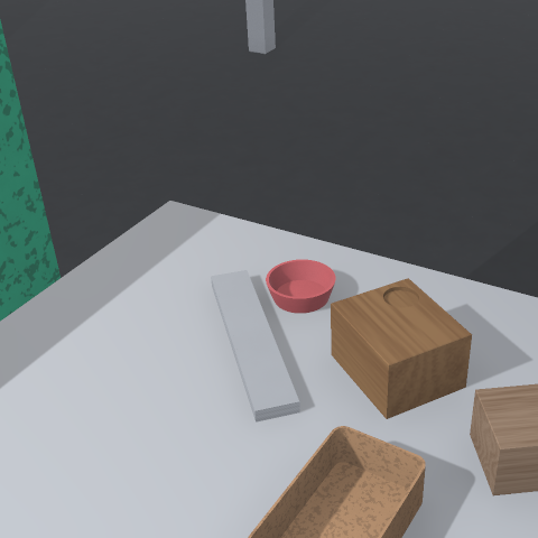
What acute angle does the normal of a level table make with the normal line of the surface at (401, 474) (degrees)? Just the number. 90
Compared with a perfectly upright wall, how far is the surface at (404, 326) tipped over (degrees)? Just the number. 90
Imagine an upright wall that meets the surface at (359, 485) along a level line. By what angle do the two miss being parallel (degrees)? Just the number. 90
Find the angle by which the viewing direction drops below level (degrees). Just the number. 33
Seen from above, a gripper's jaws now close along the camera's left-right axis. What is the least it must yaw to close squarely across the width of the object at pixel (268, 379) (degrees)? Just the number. 12
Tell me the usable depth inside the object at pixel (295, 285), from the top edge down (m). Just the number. 0.015
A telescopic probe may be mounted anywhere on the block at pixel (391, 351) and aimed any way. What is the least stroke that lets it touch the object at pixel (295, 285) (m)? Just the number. 0.047
